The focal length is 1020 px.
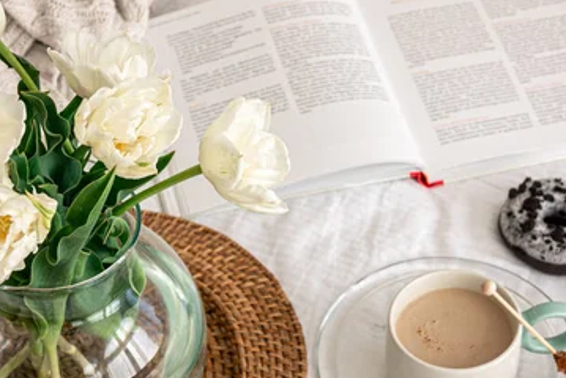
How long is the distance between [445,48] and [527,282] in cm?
32

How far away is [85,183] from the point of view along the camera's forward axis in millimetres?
585

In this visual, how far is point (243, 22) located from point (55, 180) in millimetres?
557

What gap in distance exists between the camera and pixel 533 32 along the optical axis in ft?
3.61

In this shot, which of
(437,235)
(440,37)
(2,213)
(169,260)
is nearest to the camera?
(2,213)

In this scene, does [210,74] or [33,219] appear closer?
[33,219]

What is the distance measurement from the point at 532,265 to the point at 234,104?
1.43ft

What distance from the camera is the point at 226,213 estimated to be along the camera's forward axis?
0.95m

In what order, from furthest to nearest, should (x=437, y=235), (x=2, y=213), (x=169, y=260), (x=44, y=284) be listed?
1. (x=437, y=235)
2. (x=169, y=260)
3. (x=44, y=284)
4. (x=2, y=213)

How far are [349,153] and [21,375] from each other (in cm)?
41

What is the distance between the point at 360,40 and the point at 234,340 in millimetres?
391

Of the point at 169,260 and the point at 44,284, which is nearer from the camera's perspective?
the point at 44,284

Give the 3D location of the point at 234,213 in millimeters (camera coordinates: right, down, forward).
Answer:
(-45, 23, 950)

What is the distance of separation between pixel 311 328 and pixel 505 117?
12.3 inches

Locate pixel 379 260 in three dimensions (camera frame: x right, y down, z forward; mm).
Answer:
(86, 64, 910)

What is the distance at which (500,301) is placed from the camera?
0.75 m

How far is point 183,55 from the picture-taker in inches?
42.7

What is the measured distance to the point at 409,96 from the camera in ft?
3.41

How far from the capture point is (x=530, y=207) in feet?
2.92

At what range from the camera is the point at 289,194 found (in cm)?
96

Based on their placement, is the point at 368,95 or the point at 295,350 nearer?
the point at 295,350

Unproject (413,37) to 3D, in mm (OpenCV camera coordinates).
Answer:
(139, -162, 1099)

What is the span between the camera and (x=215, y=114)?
1.02m
